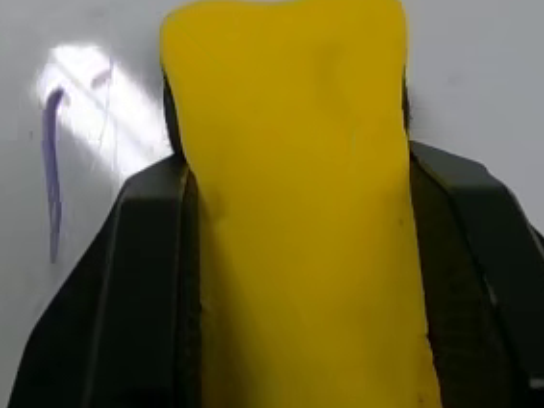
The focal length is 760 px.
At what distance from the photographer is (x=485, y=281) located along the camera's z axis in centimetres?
7.3

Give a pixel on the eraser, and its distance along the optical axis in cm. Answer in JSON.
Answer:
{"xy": [295, 224], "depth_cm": 9.4}

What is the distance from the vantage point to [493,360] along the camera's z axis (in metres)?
0.070

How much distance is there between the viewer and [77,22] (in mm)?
129

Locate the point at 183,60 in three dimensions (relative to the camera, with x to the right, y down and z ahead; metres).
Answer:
(-0.012, -0.020, 0.102)

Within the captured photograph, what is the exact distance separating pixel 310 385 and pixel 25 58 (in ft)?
0.246

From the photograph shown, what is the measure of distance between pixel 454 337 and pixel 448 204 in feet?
0.045

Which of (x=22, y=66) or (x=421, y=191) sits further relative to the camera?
(x=22, y=66)

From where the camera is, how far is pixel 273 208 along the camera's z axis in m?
0.094

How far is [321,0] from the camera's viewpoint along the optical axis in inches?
4.16

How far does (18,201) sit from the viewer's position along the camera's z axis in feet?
0.395

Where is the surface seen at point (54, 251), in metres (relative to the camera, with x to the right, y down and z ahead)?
(-0.034, 0.007, 0.119)

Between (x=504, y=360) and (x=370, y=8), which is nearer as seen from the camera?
(x=504, y=360)

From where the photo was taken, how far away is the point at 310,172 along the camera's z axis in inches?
3.78

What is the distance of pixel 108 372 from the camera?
0.065 metres

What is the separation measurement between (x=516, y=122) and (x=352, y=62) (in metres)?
0.034

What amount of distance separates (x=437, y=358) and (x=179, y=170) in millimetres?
37
